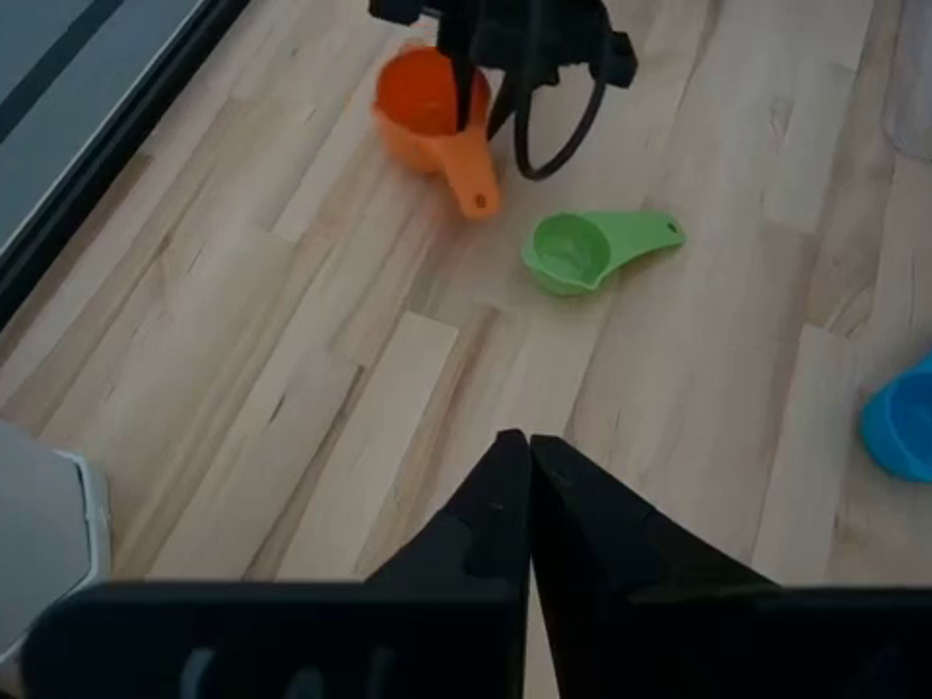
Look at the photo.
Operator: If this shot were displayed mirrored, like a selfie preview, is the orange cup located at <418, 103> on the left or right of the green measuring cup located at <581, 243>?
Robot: Right.
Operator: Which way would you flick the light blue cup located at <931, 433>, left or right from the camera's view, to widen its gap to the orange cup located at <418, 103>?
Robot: Right.
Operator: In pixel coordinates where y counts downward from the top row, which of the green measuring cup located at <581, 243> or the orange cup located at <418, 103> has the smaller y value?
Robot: The orange cup.
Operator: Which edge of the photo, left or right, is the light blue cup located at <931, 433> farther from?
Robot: Left.
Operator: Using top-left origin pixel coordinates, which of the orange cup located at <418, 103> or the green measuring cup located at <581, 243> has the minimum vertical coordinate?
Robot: The orange cup.
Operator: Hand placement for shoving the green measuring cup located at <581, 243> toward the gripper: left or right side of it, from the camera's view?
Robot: Right.
